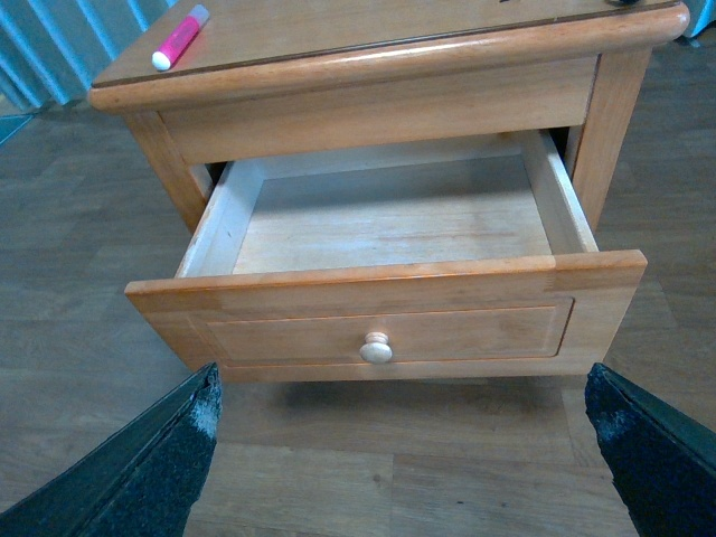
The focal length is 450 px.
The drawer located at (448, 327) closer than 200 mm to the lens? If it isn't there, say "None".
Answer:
no
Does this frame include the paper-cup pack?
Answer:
no
